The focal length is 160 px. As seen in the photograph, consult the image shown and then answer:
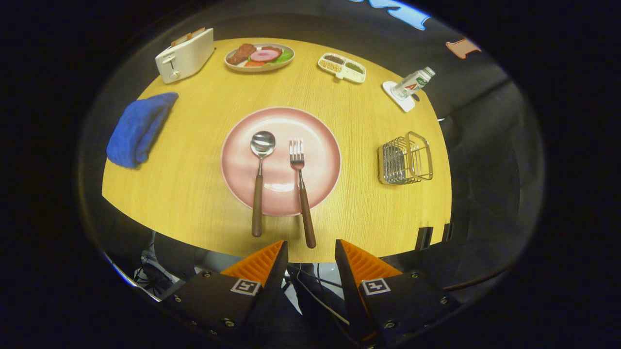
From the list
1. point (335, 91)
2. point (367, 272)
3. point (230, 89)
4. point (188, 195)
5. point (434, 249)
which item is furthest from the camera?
point (434, 249)

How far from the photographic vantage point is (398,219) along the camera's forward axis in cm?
34.0

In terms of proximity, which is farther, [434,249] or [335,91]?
[434,249]

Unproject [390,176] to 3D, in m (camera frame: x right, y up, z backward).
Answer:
(0.164, 0.011, -0.317)

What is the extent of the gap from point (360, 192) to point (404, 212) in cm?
14.9

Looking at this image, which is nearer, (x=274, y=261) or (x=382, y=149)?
(x=274, y=261)

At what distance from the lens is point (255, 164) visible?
26.1cm

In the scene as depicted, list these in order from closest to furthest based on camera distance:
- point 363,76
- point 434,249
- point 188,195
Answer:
point 188,195 → point 363,76 → point 434,249

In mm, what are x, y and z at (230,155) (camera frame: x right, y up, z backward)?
(-142, 50, -240)

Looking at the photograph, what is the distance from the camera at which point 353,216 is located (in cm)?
30.4

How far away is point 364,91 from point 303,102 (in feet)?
0.739

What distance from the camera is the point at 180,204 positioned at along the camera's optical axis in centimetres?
20.8

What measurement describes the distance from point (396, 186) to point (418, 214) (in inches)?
5.08

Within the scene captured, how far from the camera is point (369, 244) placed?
304mm

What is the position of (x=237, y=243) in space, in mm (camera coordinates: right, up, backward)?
(-130, -123, -230)

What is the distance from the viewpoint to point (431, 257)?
0.702 m

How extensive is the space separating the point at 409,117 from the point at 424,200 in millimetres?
334

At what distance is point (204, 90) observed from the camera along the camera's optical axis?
0.253 meters

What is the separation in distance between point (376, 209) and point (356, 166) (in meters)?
0.116

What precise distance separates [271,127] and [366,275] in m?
0.294

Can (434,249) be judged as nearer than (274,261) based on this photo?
No

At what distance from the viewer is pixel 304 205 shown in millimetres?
249

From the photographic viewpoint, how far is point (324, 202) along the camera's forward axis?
29.1 cm
